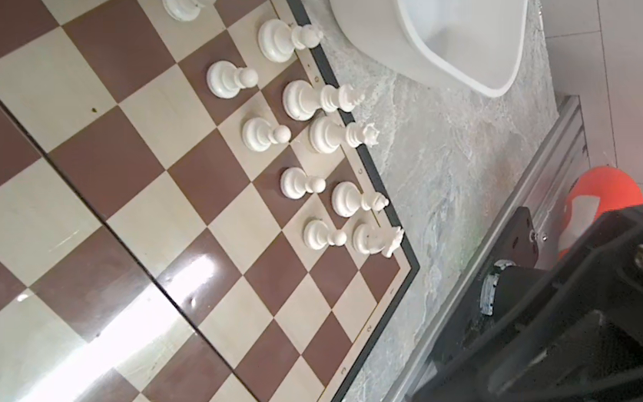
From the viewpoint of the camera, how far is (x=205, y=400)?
10.50 inches

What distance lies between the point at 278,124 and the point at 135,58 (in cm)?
7.5

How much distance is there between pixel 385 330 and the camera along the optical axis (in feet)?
1.259

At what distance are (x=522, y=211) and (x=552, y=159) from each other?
0.389 feet

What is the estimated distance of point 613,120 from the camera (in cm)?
63.3

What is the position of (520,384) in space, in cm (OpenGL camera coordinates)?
(4.4, -3.9, -10.8)

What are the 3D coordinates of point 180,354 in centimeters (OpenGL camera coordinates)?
(-5.9, -6.5, -25.7)

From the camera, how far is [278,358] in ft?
0.973

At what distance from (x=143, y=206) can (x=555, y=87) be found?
59.4 centimetres

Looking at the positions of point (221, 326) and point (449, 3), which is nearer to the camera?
point (221, 326)

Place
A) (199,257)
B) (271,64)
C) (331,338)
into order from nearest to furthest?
1. (199,257)
2. (271,64)
3. (331,338)

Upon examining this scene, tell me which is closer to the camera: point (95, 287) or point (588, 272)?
point (588, 272)

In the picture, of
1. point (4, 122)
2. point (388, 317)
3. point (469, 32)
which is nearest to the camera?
point (4, 122)

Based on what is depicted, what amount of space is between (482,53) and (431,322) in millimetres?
212

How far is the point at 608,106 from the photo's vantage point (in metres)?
0.626

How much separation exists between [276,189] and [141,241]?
0.072 meters

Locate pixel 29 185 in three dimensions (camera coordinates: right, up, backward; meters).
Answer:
(-0.099, 0.006, -0.214)

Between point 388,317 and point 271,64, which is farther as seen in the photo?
point 388,317

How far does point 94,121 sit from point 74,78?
0.64 inches

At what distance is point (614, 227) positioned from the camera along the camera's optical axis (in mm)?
125

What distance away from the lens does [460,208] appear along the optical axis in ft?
1.468

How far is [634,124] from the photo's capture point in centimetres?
61.4

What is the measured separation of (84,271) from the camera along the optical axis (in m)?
0.228
